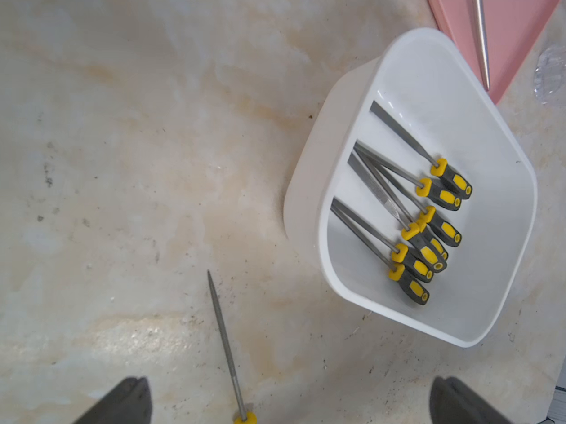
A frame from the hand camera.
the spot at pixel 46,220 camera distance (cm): 15.2
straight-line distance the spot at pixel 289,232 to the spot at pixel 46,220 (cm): 13.6
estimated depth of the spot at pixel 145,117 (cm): 16.7
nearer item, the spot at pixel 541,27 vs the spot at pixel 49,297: spot at pixel 49,297
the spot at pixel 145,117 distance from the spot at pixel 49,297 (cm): 10.3
